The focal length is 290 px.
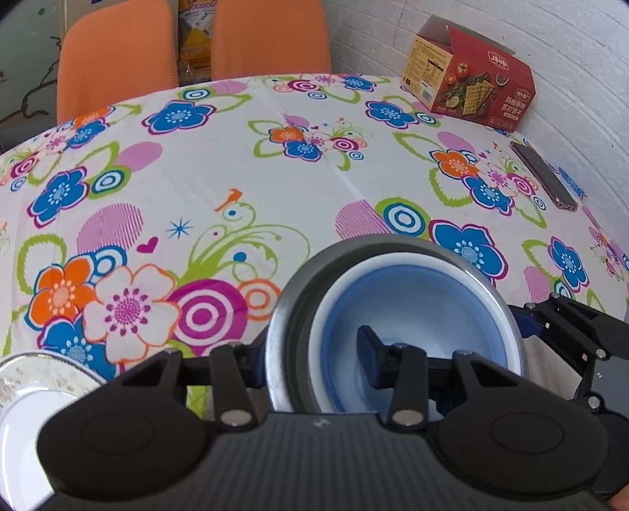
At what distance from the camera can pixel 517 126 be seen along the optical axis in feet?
1.528

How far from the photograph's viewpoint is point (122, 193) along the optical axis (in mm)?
204

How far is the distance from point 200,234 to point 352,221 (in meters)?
0.116

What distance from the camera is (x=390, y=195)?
0.258 metres

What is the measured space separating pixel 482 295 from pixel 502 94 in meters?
0.454

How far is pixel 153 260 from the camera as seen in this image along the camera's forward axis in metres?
0.176

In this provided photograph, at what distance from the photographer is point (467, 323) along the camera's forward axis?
0.146m

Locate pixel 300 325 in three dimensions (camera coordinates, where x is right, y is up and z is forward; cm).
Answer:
(-1.0, -2.7, 12.0)

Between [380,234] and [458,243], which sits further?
[458,243]

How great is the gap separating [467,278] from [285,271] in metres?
0.113

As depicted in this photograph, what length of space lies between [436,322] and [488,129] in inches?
17.79

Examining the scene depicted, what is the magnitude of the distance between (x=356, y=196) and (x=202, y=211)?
0.422 ft

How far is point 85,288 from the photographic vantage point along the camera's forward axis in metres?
0.152

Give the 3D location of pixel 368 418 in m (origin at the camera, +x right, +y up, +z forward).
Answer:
(0.010, -0.036, 0.060)

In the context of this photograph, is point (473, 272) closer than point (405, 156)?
Yes

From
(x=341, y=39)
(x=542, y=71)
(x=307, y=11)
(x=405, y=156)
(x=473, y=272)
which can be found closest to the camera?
(x=473, y=272)

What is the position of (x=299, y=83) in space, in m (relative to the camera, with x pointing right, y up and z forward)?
(-0.038, 0.266, 0.380)

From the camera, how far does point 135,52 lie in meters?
0.474

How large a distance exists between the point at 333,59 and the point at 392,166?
0.957m

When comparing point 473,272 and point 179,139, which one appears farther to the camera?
point 179,139

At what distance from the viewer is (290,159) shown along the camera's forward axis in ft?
0.861

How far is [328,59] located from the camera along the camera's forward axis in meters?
0.758

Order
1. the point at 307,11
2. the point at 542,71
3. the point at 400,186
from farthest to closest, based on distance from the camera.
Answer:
the point at 307,11 > the point at 542,71 > the point at 400,186
